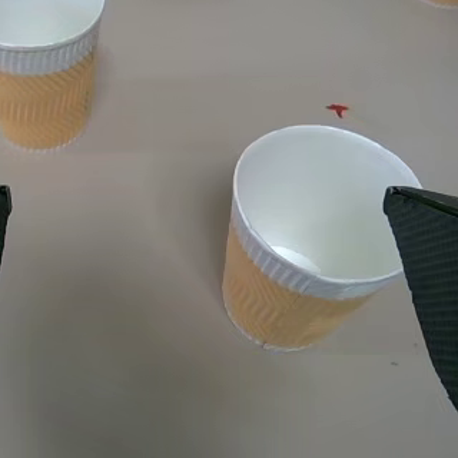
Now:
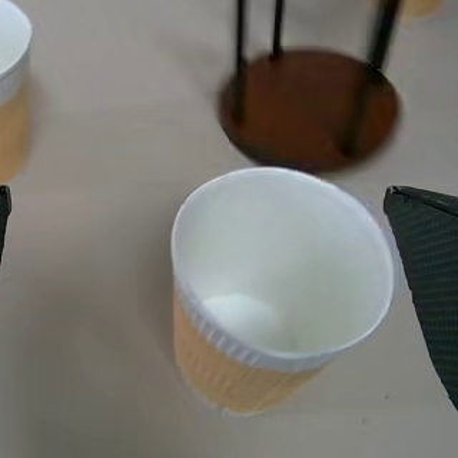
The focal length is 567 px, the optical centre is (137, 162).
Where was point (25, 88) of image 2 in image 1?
[94, 51]
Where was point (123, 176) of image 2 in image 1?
[177, 140]
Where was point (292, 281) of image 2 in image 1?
[335, 234]
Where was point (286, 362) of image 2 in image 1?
[333, 289]
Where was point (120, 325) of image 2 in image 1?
[173, 270]
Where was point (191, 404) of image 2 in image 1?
[235, 342]
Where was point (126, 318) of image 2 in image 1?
[178, 264]
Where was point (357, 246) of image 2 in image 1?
hidden
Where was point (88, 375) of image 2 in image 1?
[142, 311]
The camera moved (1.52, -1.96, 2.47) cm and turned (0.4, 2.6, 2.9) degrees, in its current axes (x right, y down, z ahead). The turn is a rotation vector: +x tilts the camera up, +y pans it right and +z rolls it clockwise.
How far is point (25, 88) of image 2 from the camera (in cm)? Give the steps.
Same point in image 1: (94, 51)
Lens distortion: small
Without the rotation = (94, 51) rotated by (-0.4, -2.6, -2.9) degrees = (63, 58)
Disparity in x = 63 - 25 = 38 px
Pixels from centre = 63 - 137 = -74 px
Depth = (focal length * move right - pixels from centre * move ahead) / disparity = (567 * 1.52 - (-74) * 2.47) / 38 = (861.84 - (-182.78)) / 38 = 1044.62 / 38 = 27.5 cm
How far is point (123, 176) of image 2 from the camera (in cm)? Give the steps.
Same point in image 1: (177, 140)
Lens distortion: small
Without the rotation = (177, 140) rotated by (-0.4, -2.6, -2.9) degrees = (150, 143)
Disparity in y = 143 - 176 = -33 px
Pixels from centre = 143 - 162 = -19 px
Depth = (focal length * move down - pixels from centre * move ahead) / disparity = (567 * (-1.96) - (-19) * 2.47) / (-33) = (-1111.32 - (-46.93)) / (-33) = -1064.39 / (-33) = 32.3 cm
